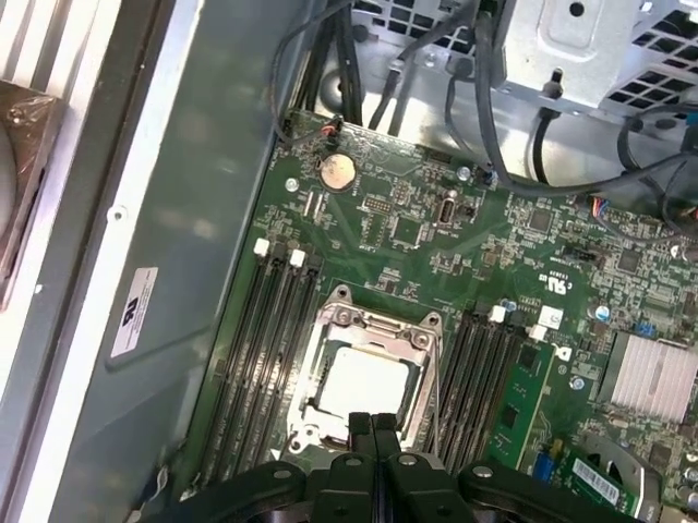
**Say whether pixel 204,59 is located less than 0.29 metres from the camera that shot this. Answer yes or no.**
yes

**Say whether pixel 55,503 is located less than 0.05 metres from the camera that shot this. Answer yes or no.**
no

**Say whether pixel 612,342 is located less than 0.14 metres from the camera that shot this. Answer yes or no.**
no

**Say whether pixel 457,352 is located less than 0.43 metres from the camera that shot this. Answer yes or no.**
yes

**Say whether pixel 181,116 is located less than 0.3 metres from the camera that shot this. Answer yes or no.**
yes

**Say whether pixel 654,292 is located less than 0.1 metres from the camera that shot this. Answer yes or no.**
no

